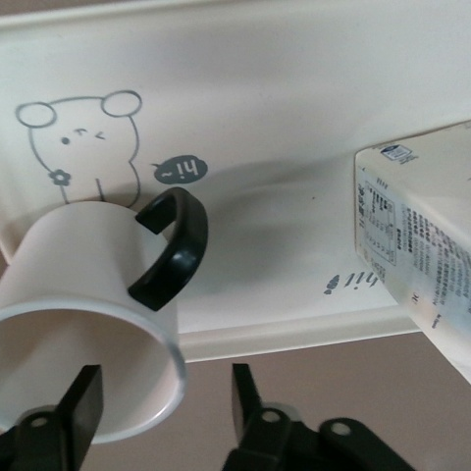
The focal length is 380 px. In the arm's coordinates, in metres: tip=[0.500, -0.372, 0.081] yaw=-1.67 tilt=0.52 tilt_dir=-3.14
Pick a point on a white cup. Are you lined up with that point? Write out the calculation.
White cup: pixel (70, 265)
Going straight down, the gripper lands at: (167, 377)
Offset right in the picture ≈ -0.035 m
Offset up in the picture ≈ 0.052 m
Picture right, in the arm's axes = (cos(yaw), sin(yaw)) = (cos(-1.67), sin(-1.67)) = (-0.099, -0.995)
Picture up, in the arm's axes = (-sin(yaw), cos(yaw)) = (0.995, -0.099)
Move = offset right × picture right + offset up × picture up = -0.035 × (-0.099, -0.995) + 0.052 × (0.995, -0.099) = (0.055, 0.030) m
Target = tip + move = (0.500, -0.372) + (0.055, 0.030) = (0.555, -0.342) m
Length of the move = √(0.055² + 0.030²) = 0.063 m
Lined up (within 0.02 m)? 0.063 ≥ 0.02, so no
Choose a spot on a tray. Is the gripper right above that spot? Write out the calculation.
Tray: pixel (267, 118)
Going straight down, the gripper lands at: (167, 377)
Offset right in the picture ≈ 0.056 m
Offset up in the picture ≈ 0.086 m
Picture right, in the arm's axes = (cos(yaw), sin(yaw)) = (cos(-1.67), sin(-1.67)) = (-0.099, -0.995)
Picture up, in the arm's axes = (-sin(yaw), cos(yaw)) = (0.995, -0.099)
Move = offset right × picture right + offset up × picture up = 0.056 × (-0.099, -0.995) + 0.086 × (0.995, -0.099) = (0.080, -0.064) m
Target = tip + move = (0.500, -0.372) + (0.080, -0.064) = (0.580, -0.436) m
Length of the move = √(0.080² + (-0.064)²) = 0.102 m
Lined up (within 0.02 m)? 0.102 ≥ 0.02, so no
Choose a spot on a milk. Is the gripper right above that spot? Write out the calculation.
Milk: pixel (434, 255)
Going straight down, the gripper lands at: (167, 377)
Offset right in the picture ≈ 0.117 m
Offset up in the picture ≈ 0.045 m
Picture right, in the arm's axes = (cos(yaw), sin(yaw)) = (cos(-1.67), sin(-1.67)) = (-0.099, -0.995)
Picture up, in the arm's axes = (-sin(yaw), cos(yaw)) = (0.995, -0.099)
Move = offset right × picture right + offset up × picture up = 0.117 × (-0.099, -0.995) + 0.045 × (0.995, -0.099) = (0.033, -0.121) m
Target = tip + move = (0.500, -0.372) + (0.033, -0.121) = (0.533, -0.493) m
Length of the move = √(0.033² + (-0.121)²) = 0.125 m
Lined up (within 0.02 m)? 0.125 ≥ 0.02, so no
